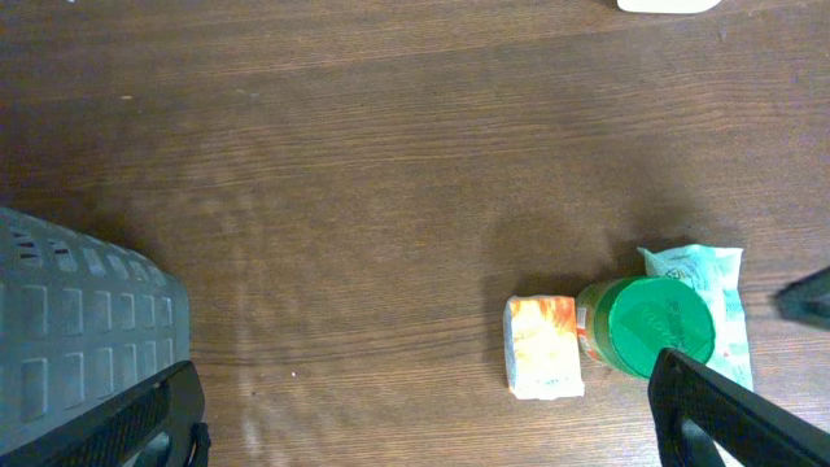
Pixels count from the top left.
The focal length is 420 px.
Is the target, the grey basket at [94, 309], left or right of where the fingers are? Left.
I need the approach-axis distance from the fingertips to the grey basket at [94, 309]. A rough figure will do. 12 centimetres.
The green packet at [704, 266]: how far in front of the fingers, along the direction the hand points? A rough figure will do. 21 centimetres.
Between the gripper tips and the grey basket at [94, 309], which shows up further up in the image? The grey basket at [94, 309].
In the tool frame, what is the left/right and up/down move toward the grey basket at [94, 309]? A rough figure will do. 19 centimetres to the left, 7 centimetres down.
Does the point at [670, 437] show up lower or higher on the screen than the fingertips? Lower.
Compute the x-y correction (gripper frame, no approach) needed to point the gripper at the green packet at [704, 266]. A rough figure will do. 22 centimetres to the right, 9 centimetres down.
